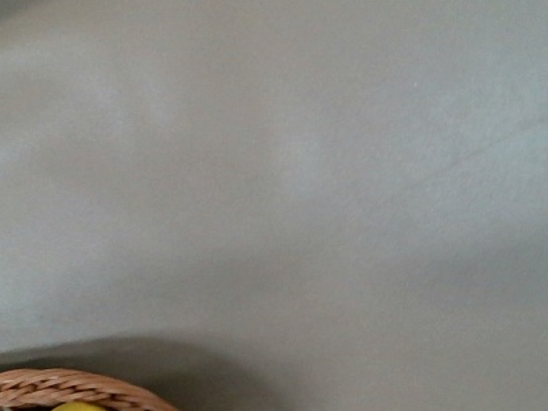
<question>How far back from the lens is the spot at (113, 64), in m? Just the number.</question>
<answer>0.361</answer>
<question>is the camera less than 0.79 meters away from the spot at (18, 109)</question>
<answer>Yes.</answer>
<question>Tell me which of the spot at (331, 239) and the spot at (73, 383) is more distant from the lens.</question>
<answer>spot at (331, 239)</answer>
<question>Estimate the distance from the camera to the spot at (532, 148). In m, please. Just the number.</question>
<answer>0.344</answer>
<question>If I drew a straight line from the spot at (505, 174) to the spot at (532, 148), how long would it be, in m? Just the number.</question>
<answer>0.023</answer>
